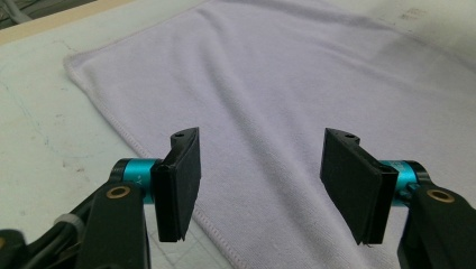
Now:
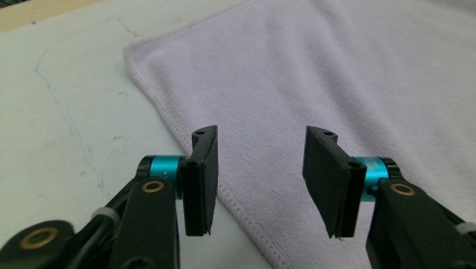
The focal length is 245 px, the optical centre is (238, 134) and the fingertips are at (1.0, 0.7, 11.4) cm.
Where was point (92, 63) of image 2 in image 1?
[41, 71]
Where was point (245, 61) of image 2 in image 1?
[153, 62]
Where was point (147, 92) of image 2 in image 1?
[82, 87]
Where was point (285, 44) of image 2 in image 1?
[182, 48]
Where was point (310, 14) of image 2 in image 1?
[205, 28]
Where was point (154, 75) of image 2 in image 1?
[87, 75]
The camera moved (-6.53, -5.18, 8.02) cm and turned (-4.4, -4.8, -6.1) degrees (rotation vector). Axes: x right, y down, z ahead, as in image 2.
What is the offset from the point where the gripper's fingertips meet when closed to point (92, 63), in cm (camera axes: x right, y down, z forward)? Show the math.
In image 1: (41, 71)
Lens distortion: small
Corrected for the turn = (41, 71) rotated by (4.4, 4.8, 6.1) degrees = (77, 36)
Disparity in y = 36 - 63 = -27 px
Pixels from centre = 36 - 134 = -98 px
Depth = (focal length * move down - pixels from centre * move ahead) / disparity = (245 * (-5.18) - (-98) * 8.02) / (-27) = (-1269.1 - (-785.96)) / (-27) = -483.14 / (-27) = 17.9 cm
Right of the camera ≈ -10.8 cm
Down from the camera ≈ -5.3 cm
From the fingertips = (right, down, depth) - fingertips = (-10.8, -5.3, 17.9) - (1.0, 0.7, 11.4) = (-11.8, -6.0, 6.5) cm
Would the fingertips close on that exact spot? no
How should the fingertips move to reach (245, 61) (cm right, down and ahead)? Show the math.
In image 1: (153, 62)
Lens distortion: small
Corrected for the turn = (153, 62) rotated by (4.4, 4.8, 6.1) degrees = (182, 35)
Disparity in x = 182 - 245 = -63 px
Pixels from centre = 182 - 238 = -56 px
Depth = (focal length * move right - pixels from centre * move ahead) / disparity = (245 * (-6.53) - (-56) * 8.02) / (-63) = (-1599.85 - (-449.12)) / (-63) = -1150.73 / (-63) = 18.3 cm
Right of the camera = (x - centre x) * depth / focal length = (245 - 238) * 18.3 / 245 = 0.5 cm
Down from the camera = (y - centre y) * depth / focal length = (61 - 134) * 18.3 / 245 = -5.5 cm
From the fingertips = (right, down, depth) - fingertips = (0.5, -5.5, 18.3) - (1.0, 0.7, 11.4) = (-0.5, -6.2, 6.9) cm
Would the fingertips close on that exact spot? no
